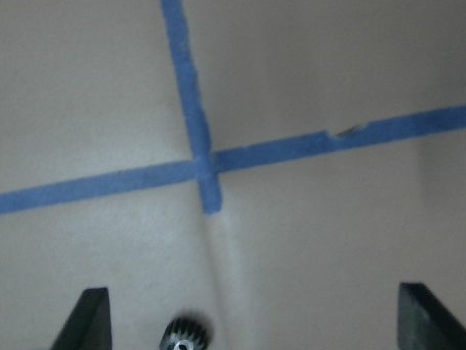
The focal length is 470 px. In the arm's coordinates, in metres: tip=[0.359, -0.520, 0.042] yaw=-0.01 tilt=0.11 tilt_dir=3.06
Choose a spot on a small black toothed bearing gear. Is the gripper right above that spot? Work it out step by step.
Small black toothed bearing gear: pixel (185, 340)
Going straight down, the gripper lands at: (255, 241)
Error right in the picture ≈ -0.034 m
Error up in the picture ≈ -0.048 m
Picture right, in the arm's axes = (cos(yaw), sin(yaw)) = (cos(-0.01), sin(-0.01)) = (1.000, -0.010)
Picture up, in the arm's axes = (-sin(yaw), cos(yaw)) = (0.010, 1.000)
Move = error right * picture right + error up * picture up = -0.034 * (1.000, -0.010) + (-0.048) * (0.010, 1.000) = (-0.034, -0.048) m
Target = tip + move = (0.359, -0.520) + (-0.034, -0.048) = (0.325, -0.568) m
Distance to move = sqrt((-0.034)^2 + (-0.048)^2) = 0.059 m
Lined up (within 0.02 m)? 0.059 >= 0.02, so no
